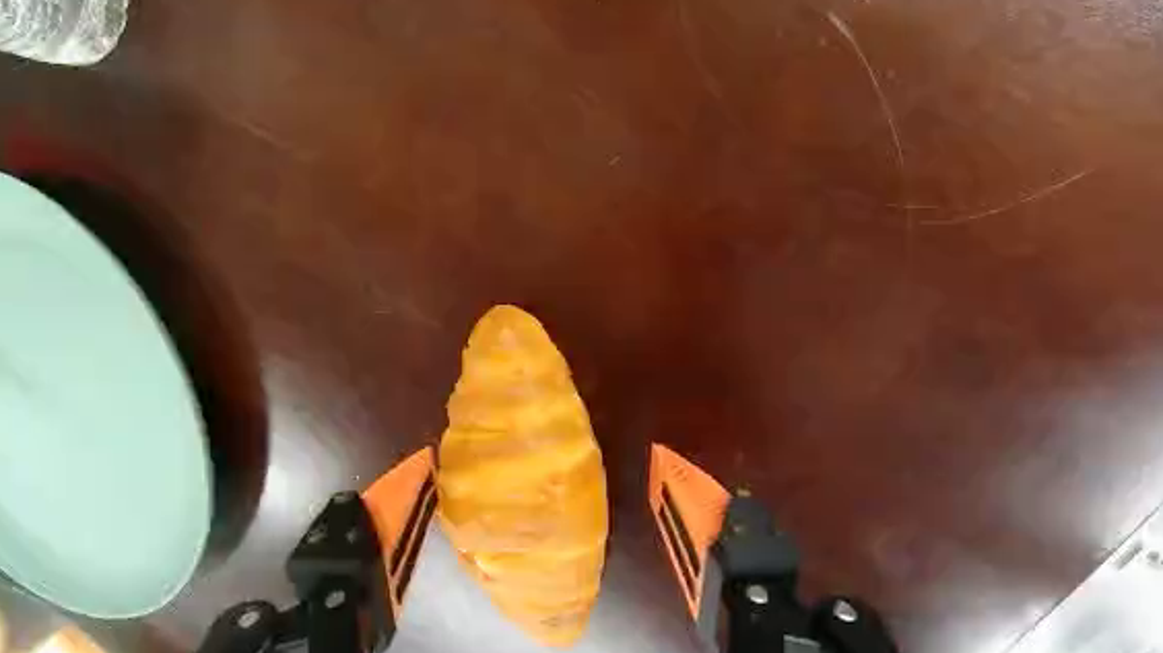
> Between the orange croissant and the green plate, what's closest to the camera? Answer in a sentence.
The orange croissant is closer to the camera.
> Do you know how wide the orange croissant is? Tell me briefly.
roughly 2.3 inches
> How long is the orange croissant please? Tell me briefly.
close to 4.8 inches
